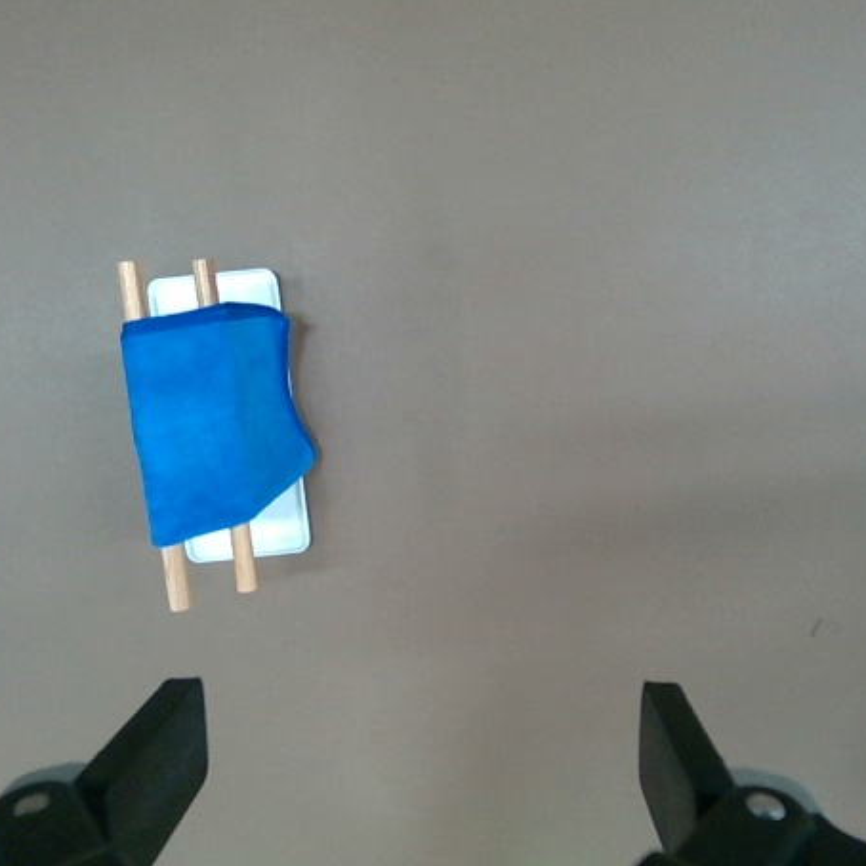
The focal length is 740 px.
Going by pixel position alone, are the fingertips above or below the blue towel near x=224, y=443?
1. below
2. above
1.

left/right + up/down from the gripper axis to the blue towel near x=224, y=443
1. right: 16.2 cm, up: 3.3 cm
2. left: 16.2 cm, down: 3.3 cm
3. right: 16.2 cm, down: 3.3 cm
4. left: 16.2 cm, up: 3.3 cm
4.

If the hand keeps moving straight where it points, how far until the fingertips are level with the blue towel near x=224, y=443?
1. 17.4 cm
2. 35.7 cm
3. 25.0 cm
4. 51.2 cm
2.

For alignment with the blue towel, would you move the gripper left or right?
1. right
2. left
2.

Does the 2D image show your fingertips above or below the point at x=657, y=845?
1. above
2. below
1.

